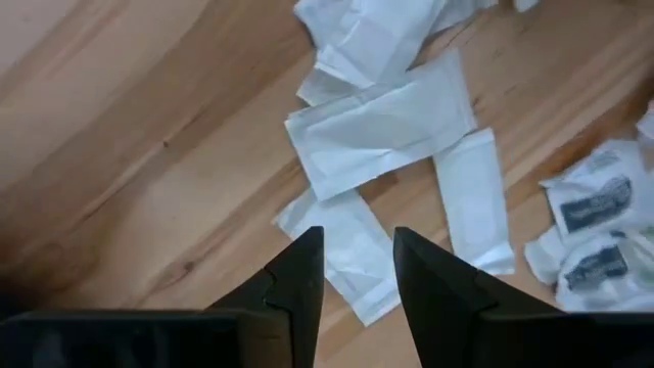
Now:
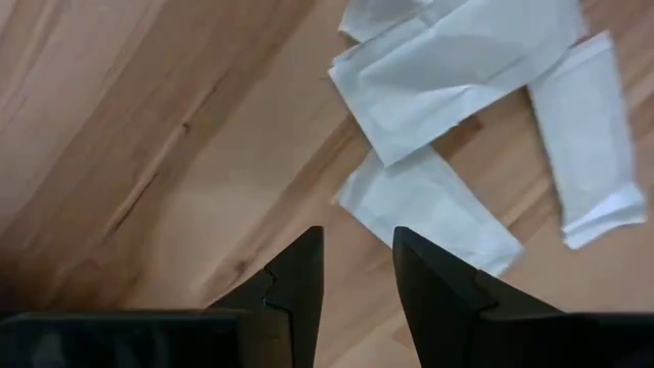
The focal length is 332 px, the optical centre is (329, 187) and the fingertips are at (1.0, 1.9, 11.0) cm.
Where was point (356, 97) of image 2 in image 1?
[302, 144]
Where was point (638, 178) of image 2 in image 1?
[510, 239]
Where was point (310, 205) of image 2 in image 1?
[254, 222]
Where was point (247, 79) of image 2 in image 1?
[222, 116]
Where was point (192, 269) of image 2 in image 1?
[144, 263]
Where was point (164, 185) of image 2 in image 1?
[136, 188]
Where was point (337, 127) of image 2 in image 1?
[285, 165]
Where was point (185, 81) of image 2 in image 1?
[173, 110]
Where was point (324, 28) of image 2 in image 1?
[285, 91]
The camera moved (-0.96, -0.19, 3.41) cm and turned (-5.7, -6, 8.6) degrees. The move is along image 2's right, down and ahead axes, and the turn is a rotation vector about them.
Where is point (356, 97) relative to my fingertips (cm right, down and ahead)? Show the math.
Same point in image 1: (302, 144)
Lens distortion: small
With the camera's turn undone = (302, 144) rotated by (5.7, 6, -8.6) degrees = (328, 112)
Disparity in x = 328 − 356 = -28 px
Pixels from centre = 328 − 329 = -1 px
Depth = (focal length × move right − pixels from centre × move ahead) / disparity = (332 × (-0.96) − (-1) × 3.41) / (-28) = (-318.72 − (-3.41)) / (-28) = -315.31 / (-28) = 11.3 cm
Right of the camera = (x − centre x) × depth / focal length = (356 − 329) × 11.3 / 332 = 0.9 cm
Down from the camera = (y − centre y) × depth / focal length = (97 − 187) × 11.3 / 332 = -3.1 cm
Offset = (right, down, depth) − fingertips = (0.9, -3.1, 11.3) − (1.0, 1.9, 11.0) = (-0.1, -5.0, 0.3) cm
Between the fingers? no
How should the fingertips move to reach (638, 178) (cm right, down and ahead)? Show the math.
Same point in image 1: (510, 239)
Lens distortion: small
With the camera's turn undone = (510, 239) rotated by (5.7, 6, -8.6) degrees = (560, 176)
Disparity in x = 560 − 638 = -78 px
Pixels from centre = 560 − 329 = 231 px
Depth = (focal length × move right − pixels from centre × move ahead) / disparity = (332 × (-0.96) − 231 × 3.41) / (-78) = (-318.72 − 787.71) / (-78) = -1106.43 / (-78) = 14.2 cm
Right of the camera ≈ 13.4 cm
Down from the camera ≈ -0.4 cm
Offset = (right, down, depth) − fingertips = (13.4, -0.4, 14.2) − (1.0, 1.9, 11.0) = (12.4, -2.3, 3.2) cm
Between the fingers? no
